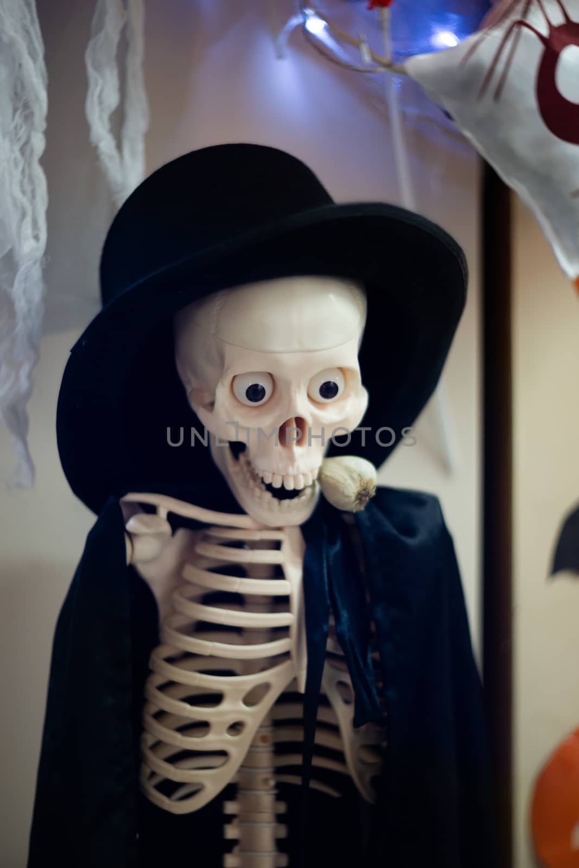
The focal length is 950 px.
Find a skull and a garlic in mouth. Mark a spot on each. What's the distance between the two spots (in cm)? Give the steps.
Skull: at (273, 384), depth ≈ 71.1 cm
Garlic in mouth: at (347, 482), depth ≈ 73.5 cm
Gap across the image ≈ 9.3 cm
Depth gap = 73.5 - 71.1 = 2.4 cm
Distance = √(gap across the image² + depth gap²) = √(9.3² + 2.4²) = 9.6 cm
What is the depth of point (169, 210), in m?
0.71
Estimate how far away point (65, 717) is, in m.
0.71
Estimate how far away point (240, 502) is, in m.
0.76
